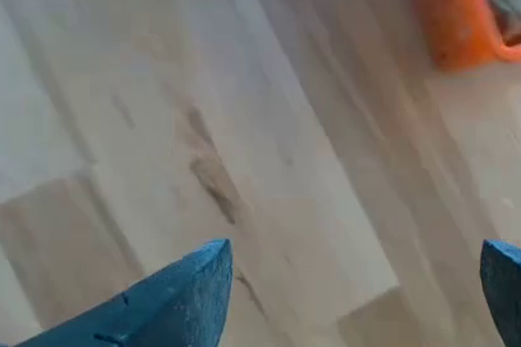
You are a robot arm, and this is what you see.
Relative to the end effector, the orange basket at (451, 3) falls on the right.
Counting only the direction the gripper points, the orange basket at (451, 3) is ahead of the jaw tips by 0.075 m.
